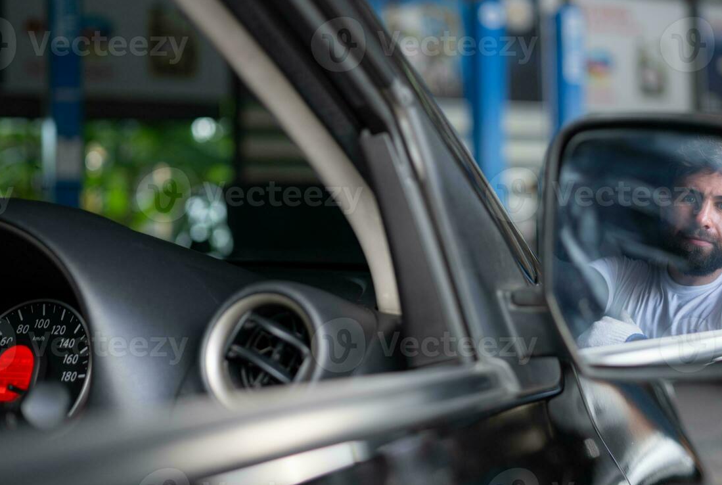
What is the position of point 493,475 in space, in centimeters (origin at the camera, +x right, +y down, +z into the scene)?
(14, 25, 90)

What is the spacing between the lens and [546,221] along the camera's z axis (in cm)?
88

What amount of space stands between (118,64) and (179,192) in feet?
22.9

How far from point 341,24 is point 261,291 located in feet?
0.95

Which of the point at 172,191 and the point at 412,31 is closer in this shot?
the point at 172,191

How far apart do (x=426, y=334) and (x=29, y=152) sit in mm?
6053

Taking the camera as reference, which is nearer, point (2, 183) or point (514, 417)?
point (514, 417)

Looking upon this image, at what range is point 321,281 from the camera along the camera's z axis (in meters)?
1.23

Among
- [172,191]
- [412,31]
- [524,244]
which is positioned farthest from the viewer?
[412,31]

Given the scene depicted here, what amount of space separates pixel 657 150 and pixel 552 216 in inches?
5.6

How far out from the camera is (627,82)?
10815 mm

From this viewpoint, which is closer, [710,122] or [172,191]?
[710,122]

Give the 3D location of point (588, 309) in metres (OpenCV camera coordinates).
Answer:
(0.25, 0.07, 0.93)

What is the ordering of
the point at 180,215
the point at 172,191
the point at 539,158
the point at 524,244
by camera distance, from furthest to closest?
the point at 539,158 → the point at 180,215 → the point at 172,191 → the point at 524,244

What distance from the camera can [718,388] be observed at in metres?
6.84

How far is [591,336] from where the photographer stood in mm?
915

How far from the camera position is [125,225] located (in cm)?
103

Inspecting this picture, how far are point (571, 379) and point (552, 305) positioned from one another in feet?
0.77

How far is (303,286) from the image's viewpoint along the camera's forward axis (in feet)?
2.97

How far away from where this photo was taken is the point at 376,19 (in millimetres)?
919

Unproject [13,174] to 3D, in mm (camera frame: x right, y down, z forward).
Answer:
(-1196, -235, 2927)

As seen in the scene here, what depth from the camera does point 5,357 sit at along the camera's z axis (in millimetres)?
1030

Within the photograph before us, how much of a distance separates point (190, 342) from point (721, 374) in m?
0.56
